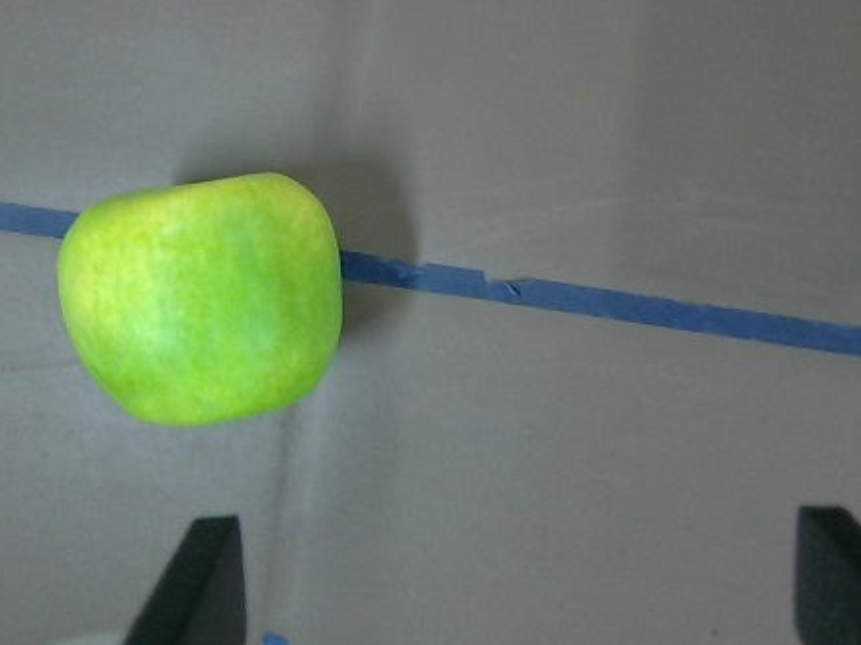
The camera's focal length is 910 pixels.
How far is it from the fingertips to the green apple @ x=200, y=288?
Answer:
5.3 in
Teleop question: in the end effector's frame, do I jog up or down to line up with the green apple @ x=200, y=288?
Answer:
up
